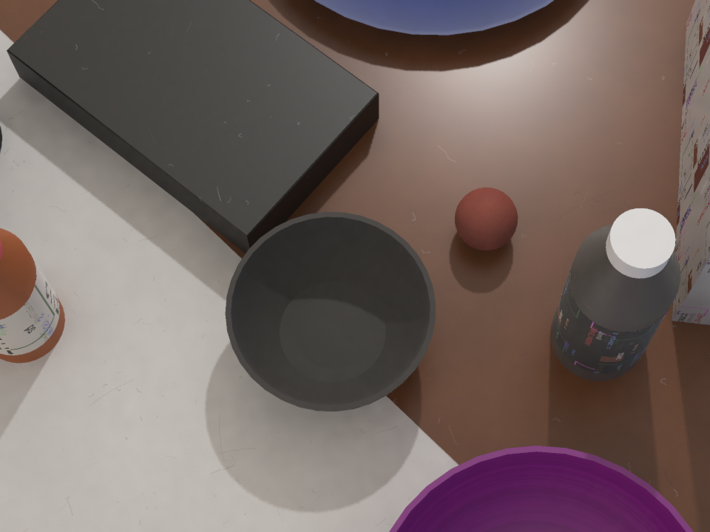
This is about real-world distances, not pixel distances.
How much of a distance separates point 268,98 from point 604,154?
198 mm

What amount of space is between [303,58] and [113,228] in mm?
147

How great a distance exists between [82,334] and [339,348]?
14.4 cm

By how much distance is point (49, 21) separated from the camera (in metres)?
0.830

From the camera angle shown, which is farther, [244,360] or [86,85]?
[86,85]

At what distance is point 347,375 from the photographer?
2.561ft

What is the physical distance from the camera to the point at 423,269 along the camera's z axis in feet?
2.497

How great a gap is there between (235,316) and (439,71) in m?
0.205

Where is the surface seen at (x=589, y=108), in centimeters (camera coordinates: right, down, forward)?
(13.8, -9.3, 84.2)

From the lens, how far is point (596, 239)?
68.9 cm

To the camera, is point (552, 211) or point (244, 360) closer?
point (244, 360)

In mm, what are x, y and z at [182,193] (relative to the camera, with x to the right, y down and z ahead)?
(-97, -41, 804)

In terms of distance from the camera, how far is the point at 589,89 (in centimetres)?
84.6

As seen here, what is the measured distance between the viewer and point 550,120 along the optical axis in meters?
0.839

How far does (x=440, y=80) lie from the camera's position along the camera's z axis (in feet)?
2.788

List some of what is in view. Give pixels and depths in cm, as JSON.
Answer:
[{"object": "ball", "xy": [486, 219], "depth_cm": 78.1}, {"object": "bottle", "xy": [616, 295], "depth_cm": 67.7}]

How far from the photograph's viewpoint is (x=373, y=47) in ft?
2.816
